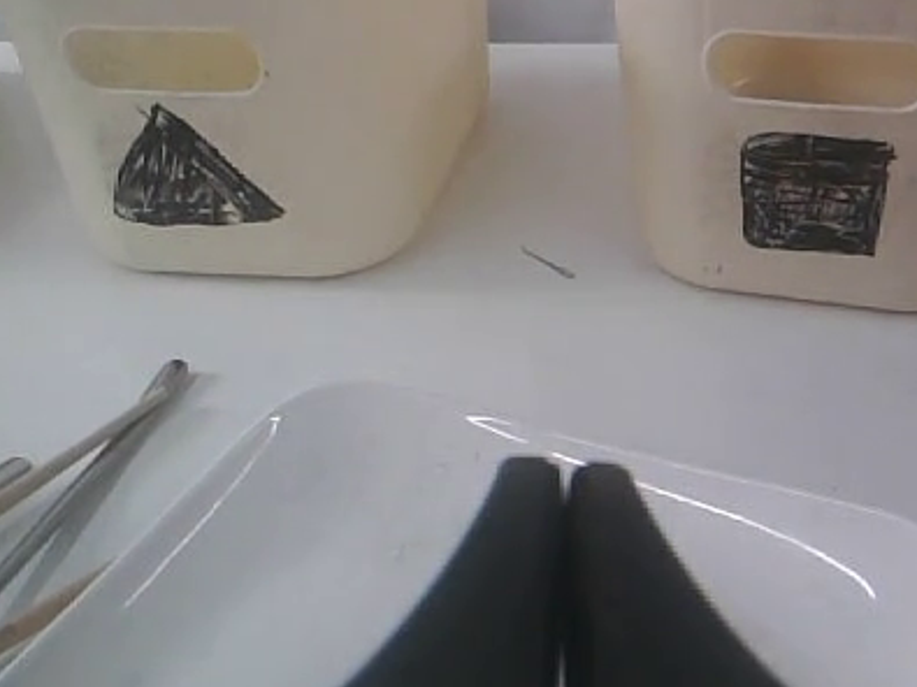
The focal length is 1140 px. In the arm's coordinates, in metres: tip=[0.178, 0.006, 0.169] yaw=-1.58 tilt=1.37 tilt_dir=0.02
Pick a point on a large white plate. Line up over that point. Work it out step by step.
Large white plate: at (249, 604)
Spot straight below the gripper: below the picture
Offset right in the picture ≈ -0.102 m
Offset up in the picture ≈ 0.137 m
Picture right, in the arm's axes = (cos(yaw), sin(yaw)) = (cos(-1.58), sin(-1.58)) = (-0.009, -1.000)
Picture up, in the arm's axes = (-sin(yaw), cos(yaw)) = (1.000, -0.009)
Move = offset right × picture right + offset up × picture up = -0.102 × (-0.009, -1.000) + 0.137 × (1.000, -0.009) = (0.138, 0.101) m
Goal = tip + move = (0.178, 0.006) + (0.138, 0.101) = (0.316, 0.107) m
Distance to move = √(0.138² + 0.101²) = 0.171 m
Lined up before the move (within 0.02 m)? 0.171 ≥ 0.02, so no
